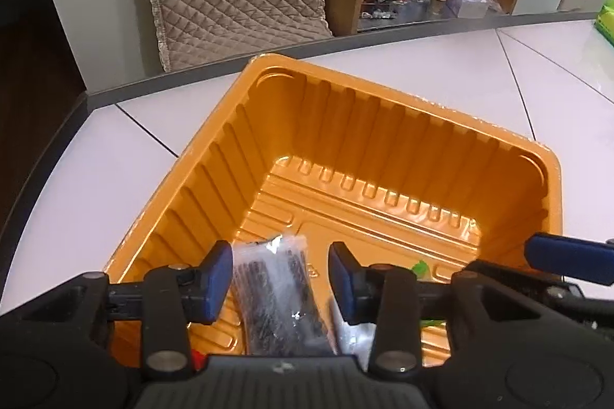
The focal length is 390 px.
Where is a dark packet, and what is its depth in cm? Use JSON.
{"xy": [278, 302], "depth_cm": 19.4}
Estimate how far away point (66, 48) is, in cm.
153.3
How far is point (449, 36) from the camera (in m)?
0.395
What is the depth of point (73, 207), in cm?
25.4
